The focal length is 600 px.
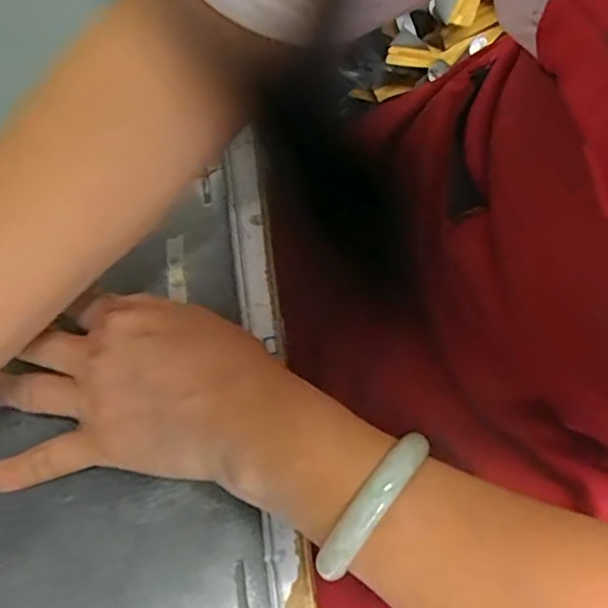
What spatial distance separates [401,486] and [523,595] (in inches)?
2.20

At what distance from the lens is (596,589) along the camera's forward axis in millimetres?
210

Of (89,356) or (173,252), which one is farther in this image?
(173,252)

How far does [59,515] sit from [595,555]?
232 mm

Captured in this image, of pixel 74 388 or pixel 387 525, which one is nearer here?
pixel 387 525

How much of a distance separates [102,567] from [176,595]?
36mm

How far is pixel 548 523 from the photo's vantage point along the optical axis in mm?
233

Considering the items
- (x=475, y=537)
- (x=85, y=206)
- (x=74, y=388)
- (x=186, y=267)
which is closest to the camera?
(x=475, y=537)

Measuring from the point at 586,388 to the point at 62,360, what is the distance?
25.8 cm

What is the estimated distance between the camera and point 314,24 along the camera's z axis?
25.1 cm

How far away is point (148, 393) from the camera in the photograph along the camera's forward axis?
0.278 metres

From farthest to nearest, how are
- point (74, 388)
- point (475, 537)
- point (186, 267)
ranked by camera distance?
1. point (186, 267)
2. point (74, 388)
3. point (475, 537)

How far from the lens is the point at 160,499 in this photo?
0.977ft

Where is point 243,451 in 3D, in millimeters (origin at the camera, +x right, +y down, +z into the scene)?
(-25, 63, 268)

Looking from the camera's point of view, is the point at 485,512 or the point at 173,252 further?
the point at 173,252

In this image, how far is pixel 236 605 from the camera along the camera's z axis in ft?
0.895

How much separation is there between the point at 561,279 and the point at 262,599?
0.687 feet

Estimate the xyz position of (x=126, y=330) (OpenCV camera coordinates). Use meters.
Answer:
(-0.080, 0.011, 0.282)

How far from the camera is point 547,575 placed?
0.712ft

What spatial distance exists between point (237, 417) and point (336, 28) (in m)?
0.176

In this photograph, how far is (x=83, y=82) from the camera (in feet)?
0.840

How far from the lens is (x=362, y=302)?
471 millimetres

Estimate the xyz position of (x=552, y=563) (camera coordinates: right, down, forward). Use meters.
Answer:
(0.089, 0.092, 0.220)
